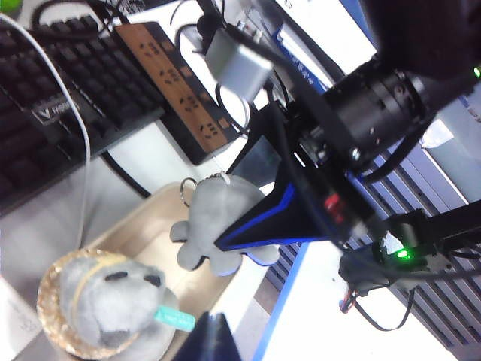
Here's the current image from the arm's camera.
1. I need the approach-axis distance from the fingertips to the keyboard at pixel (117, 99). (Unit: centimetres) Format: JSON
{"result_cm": 29}
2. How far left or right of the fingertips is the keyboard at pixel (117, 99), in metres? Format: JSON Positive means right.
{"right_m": -0.13}
